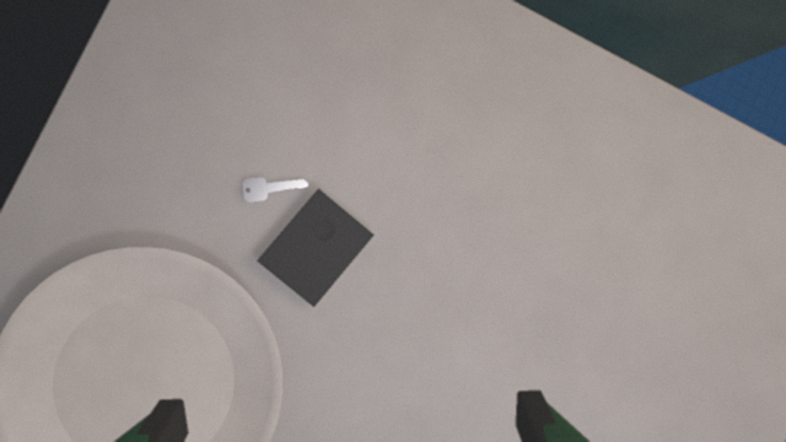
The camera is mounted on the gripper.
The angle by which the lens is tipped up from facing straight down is 6°.
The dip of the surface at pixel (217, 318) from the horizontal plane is 16°.
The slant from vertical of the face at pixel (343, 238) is 90°.
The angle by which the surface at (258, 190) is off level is 0°.
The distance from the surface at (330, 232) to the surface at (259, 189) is 0.065 m.
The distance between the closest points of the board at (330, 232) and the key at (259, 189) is 0.008 m.
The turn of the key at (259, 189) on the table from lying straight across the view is 6°.
